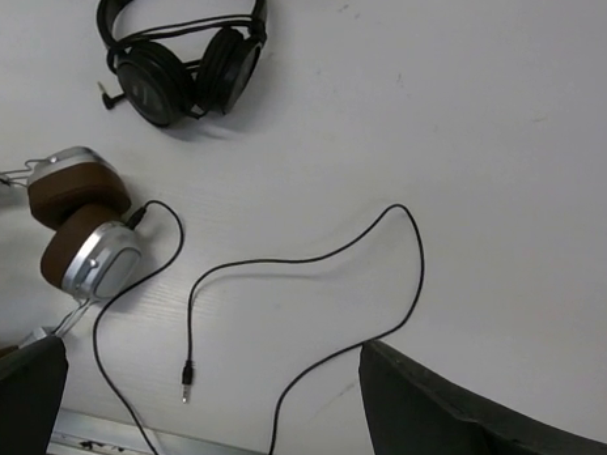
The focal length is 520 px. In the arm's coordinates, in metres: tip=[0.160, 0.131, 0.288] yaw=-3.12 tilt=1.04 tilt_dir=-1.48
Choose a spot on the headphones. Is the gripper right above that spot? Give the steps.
Headphones: pixel (81, 243)
Going straight down, the gripper lands at: (261, 364)
Gap right in the picture ≈ -0.126 m
Gap up in the picture ≈ 0.085 m
Picture right, in the arm's axes = (cos(yaw), sin(yaw)) = (cos(-3.12), sin(-3.12)) = (-1.000, -0.022)
Picture up, in the arm's axes = (-sin(yaw), cos(yaw)) = (0.022, -1.000)
Move = gap right · picture right + gap up · picture up = -0.126 · (-1.000, -0.022) + 0.085 · (0.022, -1.000) = (0.128, -0.082) m
Target = tip + move = (0.160, 0.131) + (0.128, -0.082) = (0.288, 0.049) m
Distance to move = √(0.128² + (-0.082)²) = 0.152 m
Lined up (within 0.02 m)? 0.152 ≥ 0.02, so no
